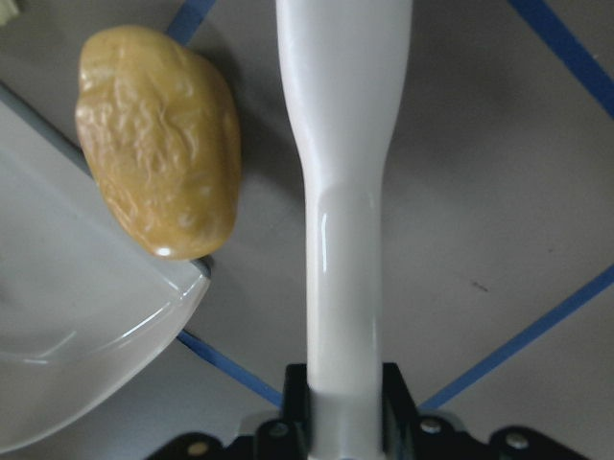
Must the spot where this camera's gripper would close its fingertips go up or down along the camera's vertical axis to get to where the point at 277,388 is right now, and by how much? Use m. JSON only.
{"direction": "down", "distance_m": 0.040}

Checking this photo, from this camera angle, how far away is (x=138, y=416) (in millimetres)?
290

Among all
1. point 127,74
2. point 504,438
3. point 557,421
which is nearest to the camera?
point 504,438

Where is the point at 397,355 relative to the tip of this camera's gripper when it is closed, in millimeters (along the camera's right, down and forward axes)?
(39, 14, 97)

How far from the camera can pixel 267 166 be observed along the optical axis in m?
0.214

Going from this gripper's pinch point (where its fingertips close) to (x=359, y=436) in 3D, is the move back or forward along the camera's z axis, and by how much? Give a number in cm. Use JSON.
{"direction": "back", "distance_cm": 3.1}

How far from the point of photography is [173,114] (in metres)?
0.167

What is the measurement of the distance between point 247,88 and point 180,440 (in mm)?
147

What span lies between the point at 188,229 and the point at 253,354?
0.370 ft

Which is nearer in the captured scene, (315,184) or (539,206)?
(315,184)

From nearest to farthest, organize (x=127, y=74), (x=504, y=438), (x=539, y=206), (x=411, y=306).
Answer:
(x=504, y=438) < (x=127, y=74) < (x=539, y=206) < (x=411, y=306)

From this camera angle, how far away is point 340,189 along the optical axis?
0.127 m

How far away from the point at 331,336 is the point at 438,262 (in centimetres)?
11.9

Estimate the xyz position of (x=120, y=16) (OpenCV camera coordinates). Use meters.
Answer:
(-0.080, -0.091, 0.189)

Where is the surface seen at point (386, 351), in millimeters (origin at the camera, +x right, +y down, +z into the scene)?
(44, 70, 256)

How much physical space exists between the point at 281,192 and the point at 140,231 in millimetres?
69

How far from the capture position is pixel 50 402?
0.247 metres

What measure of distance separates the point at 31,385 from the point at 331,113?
24.7cm

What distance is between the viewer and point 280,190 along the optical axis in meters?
0.219

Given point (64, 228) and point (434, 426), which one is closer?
point (434, 426)

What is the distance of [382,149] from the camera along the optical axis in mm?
131

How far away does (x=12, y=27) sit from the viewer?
19.3 centimetres

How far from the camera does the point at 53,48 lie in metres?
0.195

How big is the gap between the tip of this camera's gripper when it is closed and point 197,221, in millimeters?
85

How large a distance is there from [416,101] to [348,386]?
128 millimetres

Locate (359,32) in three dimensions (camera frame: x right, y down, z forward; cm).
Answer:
(1.4, -5.4, 12.2)
